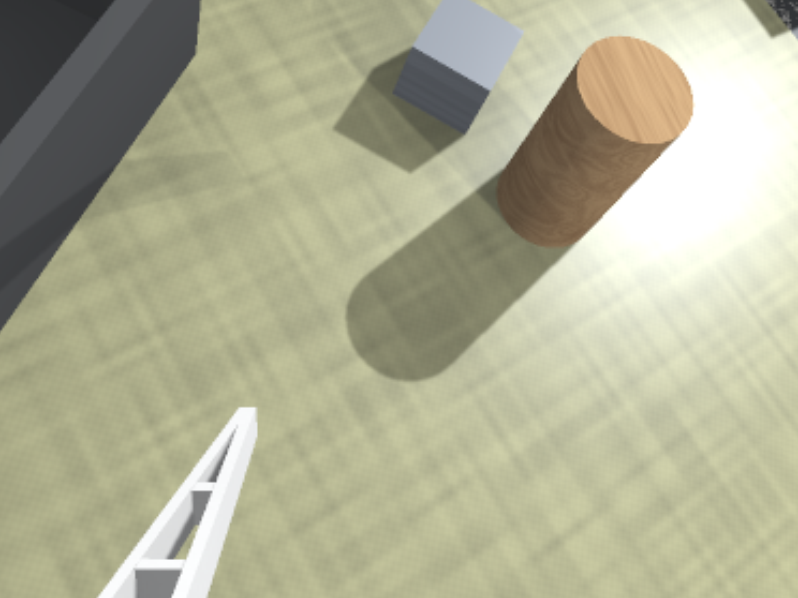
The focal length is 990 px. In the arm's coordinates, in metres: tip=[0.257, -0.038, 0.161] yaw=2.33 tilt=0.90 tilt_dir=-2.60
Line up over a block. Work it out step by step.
Block: at (457, 61)
Going straight down, the gripper lands at: (436, 526)
Offset right in the image ≈ -0.005 m (measured in the arm's xy plane; from this camera angle, the point appears right of the landing spot)
Offset up in the image ≈ 0.120 m
Image right, in the arm's axes = (cos(yaw), sin(yaw)) = (cos(2.33), sin(2.33)) = (-0.688, 0.725)
Image up, in the arm's axes = (-sin(yaw), cos(yaw)) = (-0.725, -0.688)
Move = offset right × image right + offset up × image up = -0.005 × (-0.688, 0.725) + 0.120 × (-0.725, -0.688) = (-0.084, -0.086) m
Target = tip + move = (0.257, -0.038) + (-0.084, -0.086) = (0.173, -0.124) m
Distance to move = √((-0.084)² + (-0.086)²) = 0.120 m
Lined up already (within 0.02 m)? 0.120 ≥ 0.02, so no
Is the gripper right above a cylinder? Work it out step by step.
Cylinder: at (595, 140)
Going straight down, the gripper lands at: (436, 526)
Offset right in the image ≈ 0.022 m
Offset up in the image ≈ 0.081 m
Image right, in the arm's axes = (cos(yaw), sin(yaw)) = (cos(2.33), sin(2.33)) = (-0.688, 0.725)
Image up, in the arm's axes = (-sin(yaw), cos(yaw)) = (-0.725, -0.688)
Move = offset right × image right + offset up × image up = 0.022 × (-0.688, 0.725) + 0.081 × (-0.725, -0.688) = (-0.074, -0.040) m
Target = tip + move = (0.257, -0.038) + (-0.074, -0.040) = (0.183, -0.078) m
Distance to move = √((-0.074)² + (-0.040)²) = 0.084 m
Lined up (within 0.02 m)? 0.084 ≥ 0.02, so no
